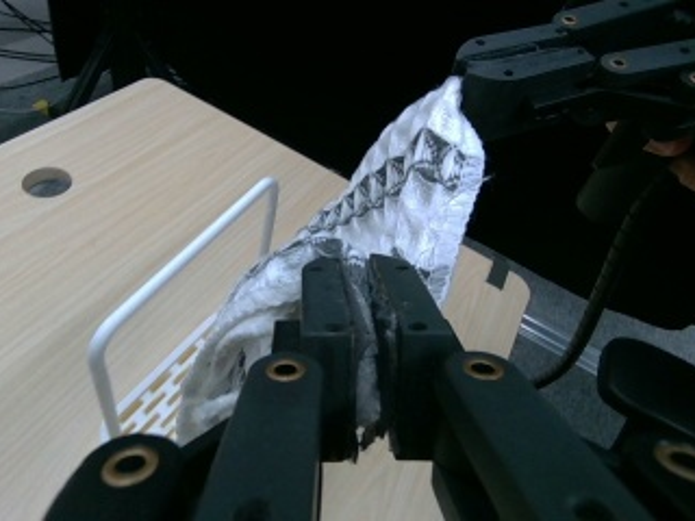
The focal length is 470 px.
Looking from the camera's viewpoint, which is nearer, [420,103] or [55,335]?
[420,103]

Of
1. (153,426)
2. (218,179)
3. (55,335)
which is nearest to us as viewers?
(153,426)

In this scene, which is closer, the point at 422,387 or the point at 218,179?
the point at 422,387

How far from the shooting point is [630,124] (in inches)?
6.38

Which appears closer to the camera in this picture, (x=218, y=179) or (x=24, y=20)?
(x=218, y=179)

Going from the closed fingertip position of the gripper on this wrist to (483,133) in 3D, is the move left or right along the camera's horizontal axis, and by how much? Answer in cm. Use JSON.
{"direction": "right", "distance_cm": 4.1}

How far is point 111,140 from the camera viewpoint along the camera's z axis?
559 mm

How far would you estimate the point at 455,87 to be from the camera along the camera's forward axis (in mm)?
147

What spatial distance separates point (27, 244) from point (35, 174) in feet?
0.349

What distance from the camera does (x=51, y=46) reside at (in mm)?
1696

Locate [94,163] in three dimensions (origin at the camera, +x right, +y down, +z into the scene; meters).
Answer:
(-0.293, -0.112, 0.526)

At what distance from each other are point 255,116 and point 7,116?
2.612 ft

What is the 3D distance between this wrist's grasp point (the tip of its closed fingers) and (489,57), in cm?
8.8

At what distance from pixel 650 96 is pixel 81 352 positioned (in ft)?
1.363

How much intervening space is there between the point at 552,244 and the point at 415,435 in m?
1.275

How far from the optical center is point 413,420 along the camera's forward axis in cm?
7.1

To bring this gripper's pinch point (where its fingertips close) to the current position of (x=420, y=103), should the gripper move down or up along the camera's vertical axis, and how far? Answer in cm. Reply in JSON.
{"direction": "up", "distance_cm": 5.9}

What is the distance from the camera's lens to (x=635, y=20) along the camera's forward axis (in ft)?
0.558

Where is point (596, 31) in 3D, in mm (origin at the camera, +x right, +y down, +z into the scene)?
(86, -80, 168)

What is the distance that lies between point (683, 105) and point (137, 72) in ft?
5.210

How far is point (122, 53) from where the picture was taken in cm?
136.0

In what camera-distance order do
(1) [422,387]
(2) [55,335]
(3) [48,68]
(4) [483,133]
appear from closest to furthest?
(1) [422,387] < (4) [483,133] < (2) [55,335] < (3) [48,68]

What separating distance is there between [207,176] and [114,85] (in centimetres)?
116.8

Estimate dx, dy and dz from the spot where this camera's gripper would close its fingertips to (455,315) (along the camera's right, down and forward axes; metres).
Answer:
(0.113, 0.052, 0.403)

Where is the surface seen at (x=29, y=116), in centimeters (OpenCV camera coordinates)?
(-102.4, -46.5, 144.5)

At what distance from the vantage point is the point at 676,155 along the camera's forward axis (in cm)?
20.6

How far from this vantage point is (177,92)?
65.4 cm
